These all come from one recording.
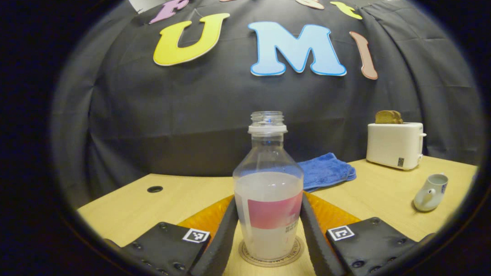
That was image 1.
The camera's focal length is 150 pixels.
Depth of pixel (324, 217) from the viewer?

About 85 mm.

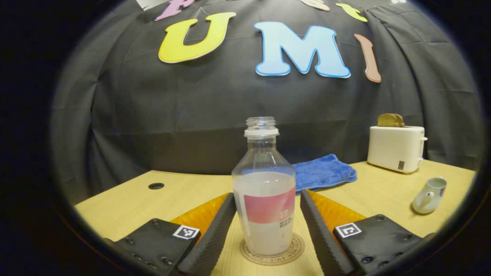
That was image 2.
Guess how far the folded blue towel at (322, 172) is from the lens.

About 381 mm.

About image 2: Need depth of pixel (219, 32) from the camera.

About 453 mm.

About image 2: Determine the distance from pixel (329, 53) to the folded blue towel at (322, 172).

About 539 mm.

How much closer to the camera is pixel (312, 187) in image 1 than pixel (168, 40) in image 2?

128 mm.

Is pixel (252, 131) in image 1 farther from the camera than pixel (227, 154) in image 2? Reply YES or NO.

NO.

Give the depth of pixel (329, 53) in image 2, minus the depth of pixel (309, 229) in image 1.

353 mm.

